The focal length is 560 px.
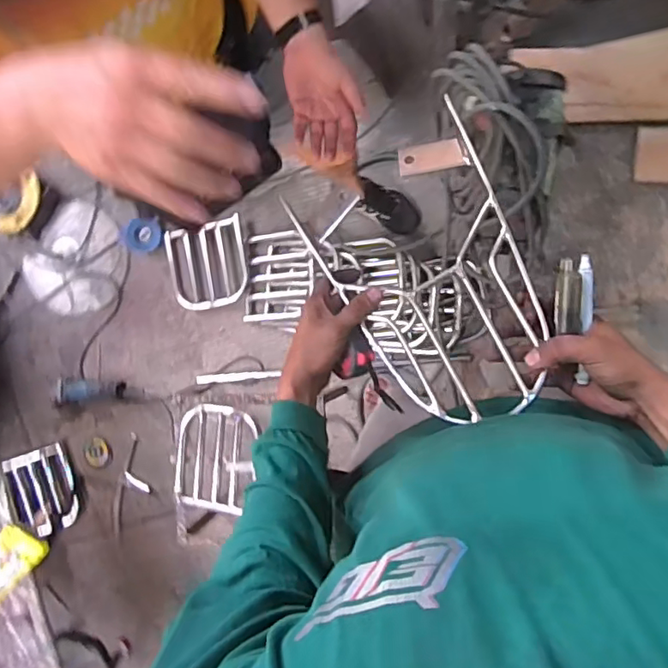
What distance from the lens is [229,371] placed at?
1.685 m

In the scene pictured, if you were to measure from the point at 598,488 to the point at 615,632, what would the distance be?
0.354 ft

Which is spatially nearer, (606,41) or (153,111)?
(153,111)

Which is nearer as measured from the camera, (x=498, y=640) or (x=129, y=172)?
(x=498, y=640)

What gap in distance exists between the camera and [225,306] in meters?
1.652

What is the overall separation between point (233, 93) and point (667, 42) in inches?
60.48

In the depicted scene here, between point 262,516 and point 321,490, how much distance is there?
0.065 metres

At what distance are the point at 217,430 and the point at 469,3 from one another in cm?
107.7

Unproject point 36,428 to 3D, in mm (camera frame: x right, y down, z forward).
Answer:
(-946, 301, 1800)

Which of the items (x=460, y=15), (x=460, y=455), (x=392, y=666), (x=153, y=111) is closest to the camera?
(x=392, y=666)

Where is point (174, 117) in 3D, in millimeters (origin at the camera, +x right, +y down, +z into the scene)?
(-102, -139, 365)

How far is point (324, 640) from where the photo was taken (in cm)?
26.7

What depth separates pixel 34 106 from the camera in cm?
38.6

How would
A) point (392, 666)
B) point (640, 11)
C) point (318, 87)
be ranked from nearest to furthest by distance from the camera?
point (392, 666) → point (318, 87) → point (640, 11)

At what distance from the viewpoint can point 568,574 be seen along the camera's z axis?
25.1cm

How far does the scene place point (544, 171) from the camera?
3.413 feet

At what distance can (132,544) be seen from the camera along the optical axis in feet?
5.710

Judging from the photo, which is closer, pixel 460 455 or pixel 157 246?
pixel 460 455

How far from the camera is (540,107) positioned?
1.083 metres

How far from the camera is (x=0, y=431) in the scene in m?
1.731

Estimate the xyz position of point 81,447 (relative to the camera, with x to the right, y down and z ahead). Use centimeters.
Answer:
(-77.6, 34.9, 173.9)

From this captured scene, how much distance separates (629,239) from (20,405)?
1858mm

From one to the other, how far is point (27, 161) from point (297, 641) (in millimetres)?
382
